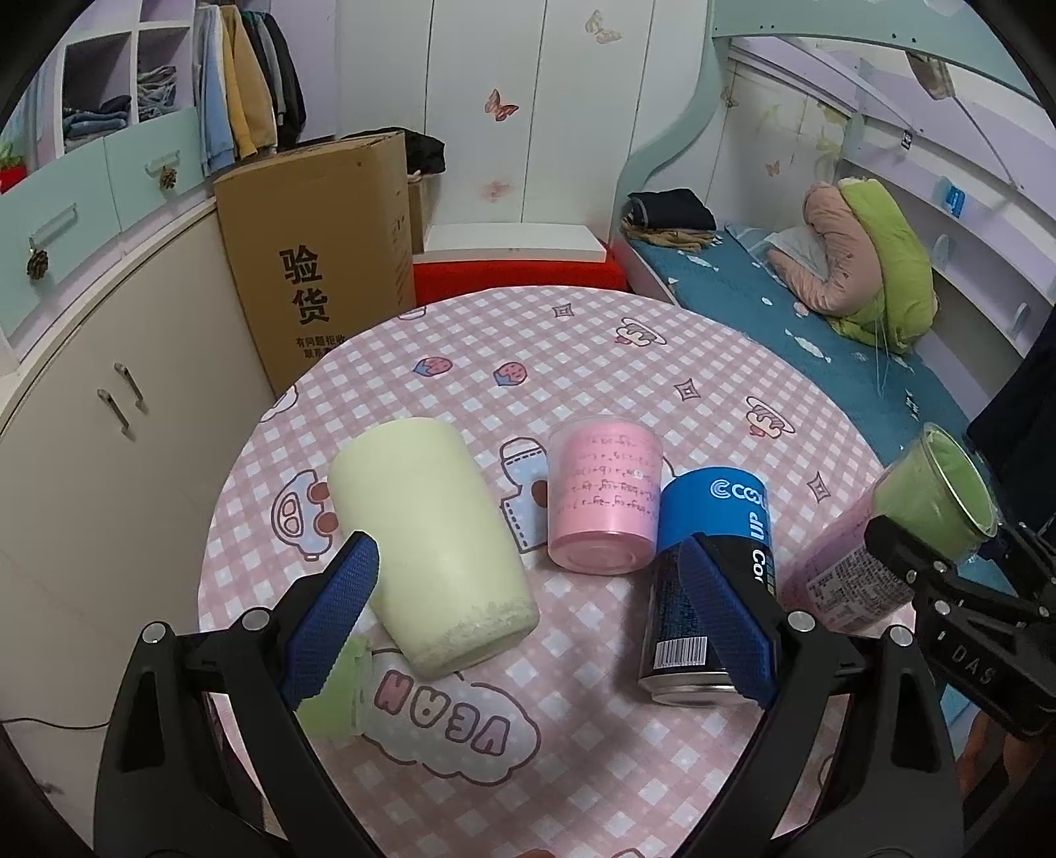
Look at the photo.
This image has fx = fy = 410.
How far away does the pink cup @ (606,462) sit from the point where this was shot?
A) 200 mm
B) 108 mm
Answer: A) 200 mm
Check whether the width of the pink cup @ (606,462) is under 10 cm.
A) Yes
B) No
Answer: A) Yes
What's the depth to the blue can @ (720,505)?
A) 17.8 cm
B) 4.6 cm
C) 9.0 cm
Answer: A) 17.8 cm
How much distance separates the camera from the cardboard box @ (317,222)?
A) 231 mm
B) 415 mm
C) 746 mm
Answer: C) 746 mm
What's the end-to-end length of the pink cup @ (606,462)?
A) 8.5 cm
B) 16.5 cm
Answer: A) 8.5 cm
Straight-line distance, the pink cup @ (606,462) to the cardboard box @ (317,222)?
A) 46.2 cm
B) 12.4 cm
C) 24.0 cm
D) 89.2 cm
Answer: D) 89.2 cm
